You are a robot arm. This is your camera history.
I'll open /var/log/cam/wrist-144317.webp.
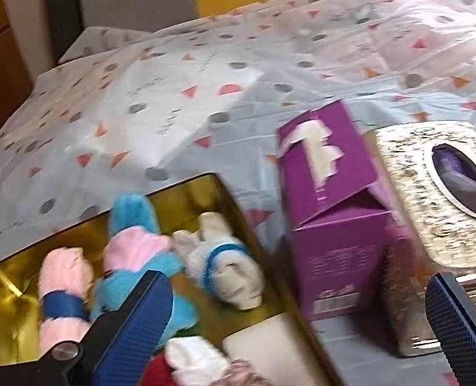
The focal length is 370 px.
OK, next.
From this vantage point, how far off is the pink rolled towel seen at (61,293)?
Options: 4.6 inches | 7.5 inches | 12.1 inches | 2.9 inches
12.1 inches
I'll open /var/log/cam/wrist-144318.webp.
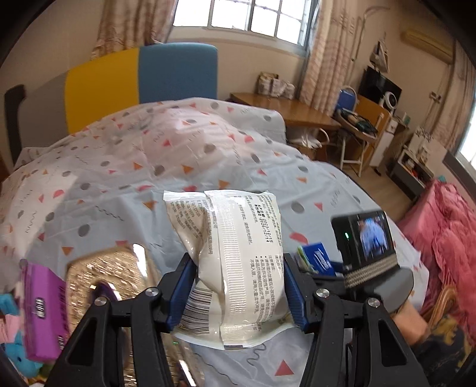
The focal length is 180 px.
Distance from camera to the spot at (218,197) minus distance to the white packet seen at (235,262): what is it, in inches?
0.8 inches
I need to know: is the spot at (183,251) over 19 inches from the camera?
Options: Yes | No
No
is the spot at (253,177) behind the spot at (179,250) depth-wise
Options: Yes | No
Yes
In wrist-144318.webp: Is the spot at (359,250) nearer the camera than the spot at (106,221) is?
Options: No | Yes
Yes
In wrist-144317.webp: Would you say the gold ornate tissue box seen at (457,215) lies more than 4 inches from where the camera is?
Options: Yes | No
Yes
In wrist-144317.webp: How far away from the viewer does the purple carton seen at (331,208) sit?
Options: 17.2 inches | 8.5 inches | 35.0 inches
8.5 inches
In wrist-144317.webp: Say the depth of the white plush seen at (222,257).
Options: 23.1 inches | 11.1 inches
11.1 inches
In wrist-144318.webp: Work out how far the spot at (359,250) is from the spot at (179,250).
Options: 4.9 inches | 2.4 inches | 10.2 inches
10.2 inches
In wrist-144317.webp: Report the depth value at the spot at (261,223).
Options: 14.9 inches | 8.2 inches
14.9 inches
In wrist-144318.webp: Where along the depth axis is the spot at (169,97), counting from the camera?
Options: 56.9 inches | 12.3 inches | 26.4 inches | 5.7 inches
26.4 inches
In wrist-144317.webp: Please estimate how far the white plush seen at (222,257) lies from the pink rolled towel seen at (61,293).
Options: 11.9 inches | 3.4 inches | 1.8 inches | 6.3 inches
6.3 inches
